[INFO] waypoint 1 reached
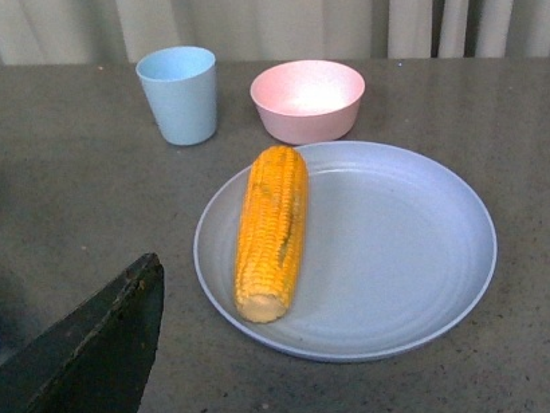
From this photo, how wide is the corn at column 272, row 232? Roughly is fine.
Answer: 46 millimetres
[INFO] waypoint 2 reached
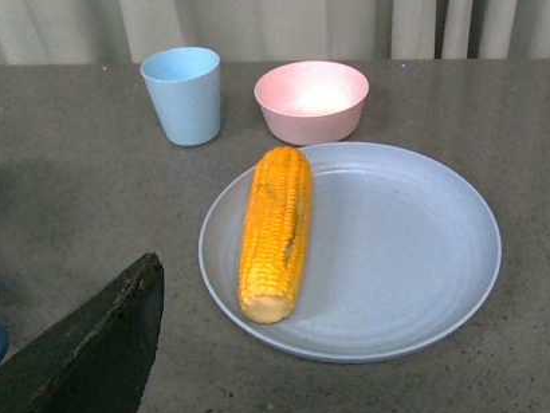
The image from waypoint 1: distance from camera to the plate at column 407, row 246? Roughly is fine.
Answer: 417 millimetres
